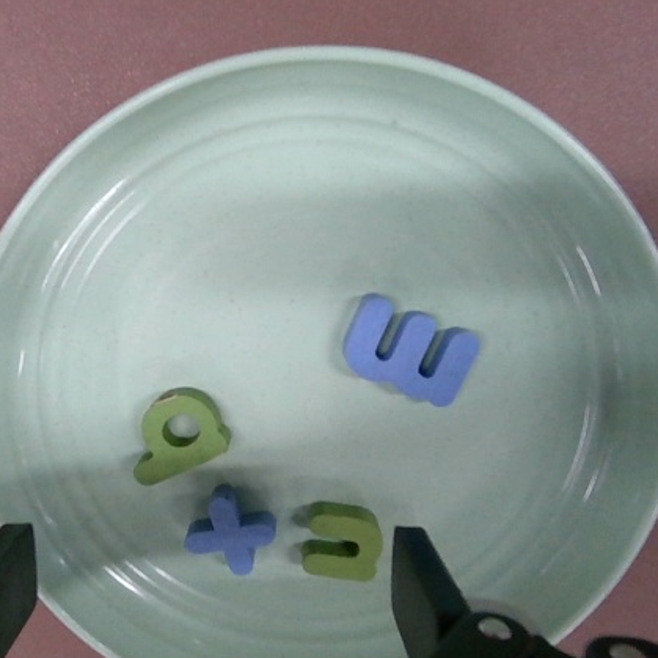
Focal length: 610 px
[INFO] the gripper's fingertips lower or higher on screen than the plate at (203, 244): lower
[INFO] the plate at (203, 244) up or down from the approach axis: up
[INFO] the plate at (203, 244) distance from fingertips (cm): 9.0
